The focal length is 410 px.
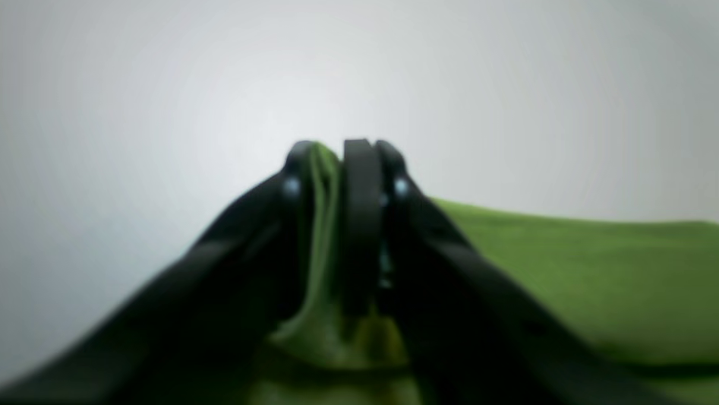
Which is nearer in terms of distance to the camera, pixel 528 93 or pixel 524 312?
pixel 524 312

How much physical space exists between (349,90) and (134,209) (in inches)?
3.19

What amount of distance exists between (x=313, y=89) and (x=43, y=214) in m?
0.09

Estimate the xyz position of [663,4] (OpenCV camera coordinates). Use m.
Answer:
(0.137, -0.090, 0.191)

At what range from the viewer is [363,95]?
0.484 ft

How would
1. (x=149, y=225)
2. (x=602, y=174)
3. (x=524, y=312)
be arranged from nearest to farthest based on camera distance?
(x=524, y=312) → (x=149, y=225) → (x=602, y=174)

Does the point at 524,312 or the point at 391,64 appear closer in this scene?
the point at 524,312

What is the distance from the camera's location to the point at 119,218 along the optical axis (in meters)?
0.12

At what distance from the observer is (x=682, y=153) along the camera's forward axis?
0.17 metres

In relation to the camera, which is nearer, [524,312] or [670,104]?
[524,312]

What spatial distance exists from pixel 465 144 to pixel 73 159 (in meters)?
0.13

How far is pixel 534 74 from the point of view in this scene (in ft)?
0.55

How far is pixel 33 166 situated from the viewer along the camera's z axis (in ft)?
0.38

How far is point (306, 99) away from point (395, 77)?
1.38 inches

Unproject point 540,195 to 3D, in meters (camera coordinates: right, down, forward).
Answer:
(0.066, -0.003, 0.156)

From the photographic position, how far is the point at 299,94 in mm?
142

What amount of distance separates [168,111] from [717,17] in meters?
0.24

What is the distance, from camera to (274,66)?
0.14 metres

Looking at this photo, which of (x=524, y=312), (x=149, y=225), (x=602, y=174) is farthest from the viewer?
(x=602, y=174)

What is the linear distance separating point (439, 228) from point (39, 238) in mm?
111

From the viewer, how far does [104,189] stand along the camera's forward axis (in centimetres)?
11.9

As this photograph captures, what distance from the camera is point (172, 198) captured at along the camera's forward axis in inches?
4.86

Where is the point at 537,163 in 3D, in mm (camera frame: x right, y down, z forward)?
(66, -15, 158)
